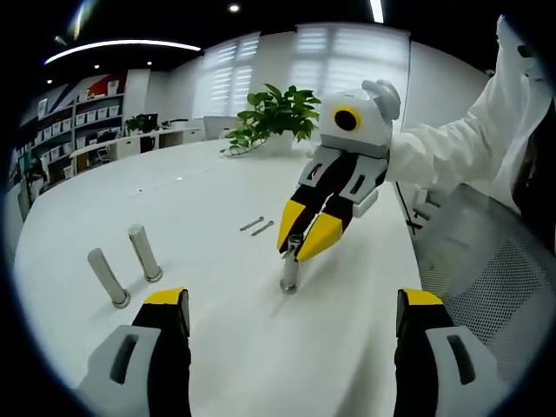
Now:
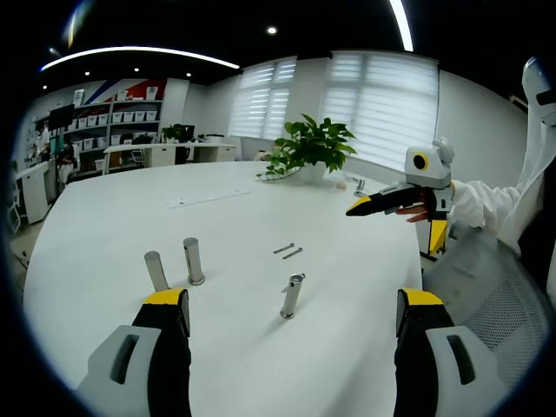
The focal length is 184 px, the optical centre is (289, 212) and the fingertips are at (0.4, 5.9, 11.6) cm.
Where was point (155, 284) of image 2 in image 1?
[106, 287]
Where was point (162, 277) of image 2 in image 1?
[112, 278]
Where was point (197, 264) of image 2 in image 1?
[150, 257]
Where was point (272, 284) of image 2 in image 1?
[243, 265]
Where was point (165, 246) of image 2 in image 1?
[121, 241]
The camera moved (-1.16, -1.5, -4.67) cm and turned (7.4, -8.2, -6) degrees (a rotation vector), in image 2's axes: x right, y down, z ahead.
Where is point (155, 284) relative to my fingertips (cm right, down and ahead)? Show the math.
Same point in image 1: (106, 287)
Lens distortion: too large to triangulate
Depth: about 16.0 cm
Right of the camera: about -15.7 cm
Down from the camera: about 8.5 cm
From the fingertips = (right, down, depth) - fingertips = (-15.7, 8.5, 16.0) - (0.4, 5.9, 11.6) = (-16.1, 2.6, 4.4) cm
Would closing now pinch that exact spot? no
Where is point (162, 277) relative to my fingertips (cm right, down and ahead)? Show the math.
Same point in image 1: (112, 278)
Lens distortion: too large to triangulate
Depth: about 16.7 cm
Right of the camera: about -14.8 cm
Down from the camera: about 7.7 cm
From the fingertips = (right, down, depth) - fingertips = (-14.8, 7.7, 16.7) - (0.4, 5.9, 11.6) = (-15.2, 1.8, 5.1) cm
Would closing now pinch that exact spot? no
